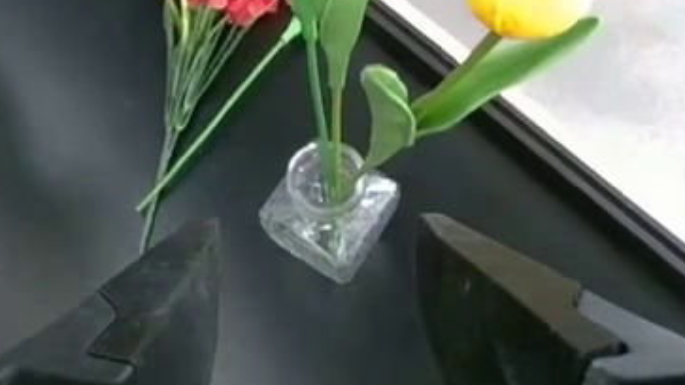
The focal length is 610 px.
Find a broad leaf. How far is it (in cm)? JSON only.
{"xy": [517, 59], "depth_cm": 21.3}
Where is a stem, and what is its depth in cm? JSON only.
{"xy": [246, 85], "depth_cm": 52.4}
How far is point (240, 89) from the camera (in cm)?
52.3
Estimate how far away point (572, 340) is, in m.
0.063
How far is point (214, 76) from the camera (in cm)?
53.7
